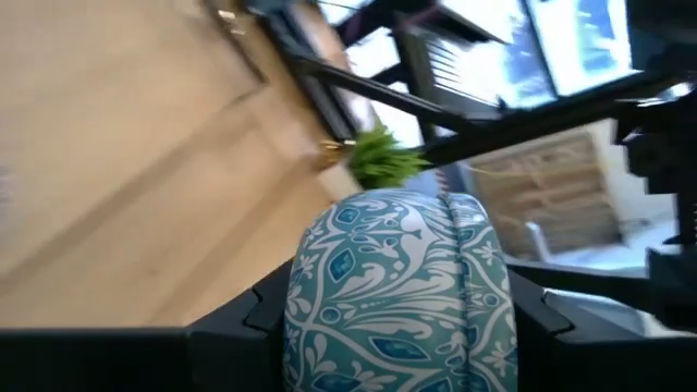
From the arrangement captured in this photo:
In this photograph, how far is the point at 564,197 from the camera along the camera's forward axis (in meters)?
3.10

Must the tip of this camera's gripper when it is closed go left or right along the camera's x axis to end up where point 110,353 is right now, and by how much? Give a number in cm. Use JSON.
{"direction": "left", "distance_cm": 3.4}

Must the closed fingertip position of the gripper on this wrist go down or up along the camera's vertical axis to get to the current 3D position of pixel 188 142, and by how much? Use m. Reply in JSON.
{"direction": "up", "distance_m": 0.086}

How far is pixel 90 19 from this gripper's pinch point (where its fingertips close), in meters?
0.24

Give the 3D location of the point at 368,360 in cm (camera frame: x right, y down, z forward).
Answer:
(0.3, 2.7, 5.8)

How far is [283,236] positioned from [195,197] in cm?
13.5

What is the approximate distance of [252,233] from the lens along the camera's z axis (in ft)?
1.49

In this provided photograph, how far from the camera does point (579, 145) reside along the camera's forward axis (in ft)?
9.42

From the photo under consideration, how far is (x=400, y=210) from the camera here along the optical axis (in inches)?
2.93

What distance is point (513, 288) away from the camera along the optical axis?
2.94 inches

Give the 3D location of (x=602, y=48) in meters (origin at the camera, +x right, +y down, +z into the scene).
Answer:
(1.970, -1.187, 2.735)

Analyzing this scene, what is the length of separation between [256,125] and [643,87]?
1.535ft

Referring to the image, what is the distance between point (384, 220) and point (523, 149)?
11.118 feet

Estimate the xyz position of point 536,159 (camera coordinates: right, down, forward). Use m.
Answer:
(1.615, -0.350, 3.067)

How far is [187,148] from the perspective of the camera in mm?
407

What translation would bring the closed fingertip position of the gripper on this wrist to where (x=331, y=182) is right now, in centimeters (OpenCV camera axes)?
(-4.1, -4.6, 43.8)

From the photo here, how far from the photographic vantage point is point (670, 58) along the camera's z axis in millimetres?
133

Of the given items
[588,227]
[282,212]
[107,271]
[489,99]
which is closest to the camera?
[107,271]

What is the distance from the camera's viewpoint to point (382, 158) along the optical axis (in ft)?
1.61

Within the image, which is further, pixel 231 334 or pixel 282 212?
pixel 282 212

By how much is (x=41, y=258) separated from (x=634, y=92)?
0.61 metres

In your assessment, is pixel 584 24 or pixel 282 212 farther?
pixel 584 24

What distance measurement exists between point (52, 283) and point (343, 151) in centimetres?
36.6

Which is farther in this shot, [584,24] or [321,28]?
[584,24]

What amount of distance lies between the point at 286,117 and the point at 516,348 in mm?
518

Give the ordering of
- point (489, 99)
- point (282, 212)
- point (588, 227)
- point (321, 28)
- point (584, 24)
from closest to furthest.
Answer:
point (282, 212) → point (321, 28) → point (489, 99) → point (584, 24) → point (588, 227)

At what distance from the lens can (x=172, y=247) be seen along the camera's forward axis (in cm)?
37.2
